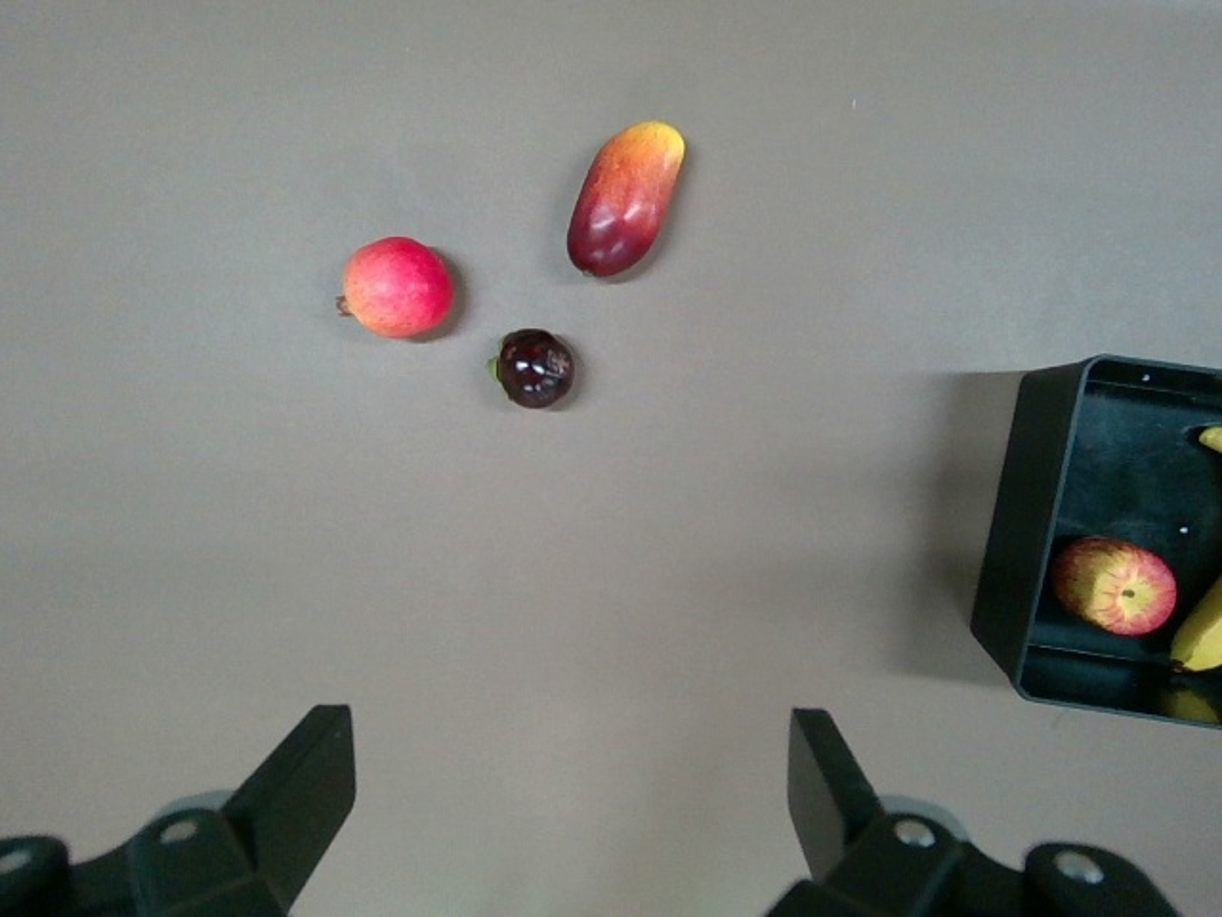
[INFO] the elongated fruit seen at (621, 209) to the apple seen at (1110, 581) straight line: 445 mm.
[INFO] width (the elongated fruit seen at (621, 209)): 62 mm.
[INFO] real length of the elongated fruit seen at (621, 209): 115 mm.
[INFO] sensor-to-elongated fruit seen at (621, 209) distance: 527 mm.
